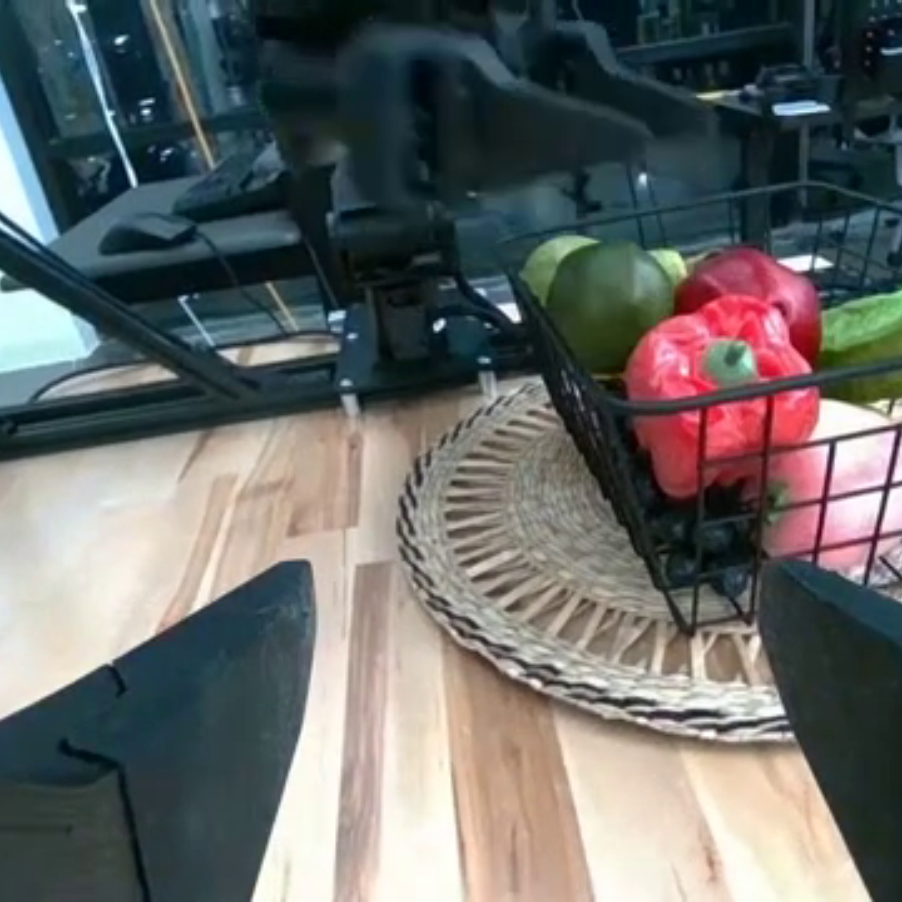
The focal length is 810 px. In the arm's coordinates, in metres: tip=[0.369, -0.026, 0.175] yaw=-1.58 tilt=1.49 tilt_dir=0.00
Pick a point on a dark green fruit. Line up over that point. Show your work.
Dark green fruit: pixel (602, 299)
Spot straight below the gripper: below the picture
Gap right in the picture ≈ 0.046 m
Gap up in the picture ≈ 0.290 m
Picture right, in the arm's axes = (cos(yaw), sin(yaw)) = (cos(-1.58), sin(-1.58)) = (-0.009, -1.000)
Picture up, in the arm's axes = (-sin(yaw), cos(yaw)) = (1.000, -0.009)
Move = gap right * picture right + gap up * picture up = 0.046 * (-0.009, -1.000) + 0.290 * (1.000, -0.009) = (0.290, -0.049) m
New position = tip + move = (0.369, -0.026) + (0.290, -0.049) = (0.659, -0.075) m
Length of the move = sqrt(0.290^2 + (-0.049)^2) = 0.294 m
Already lined up (within 0.02 m)? 0.294 >= 0.02, so no
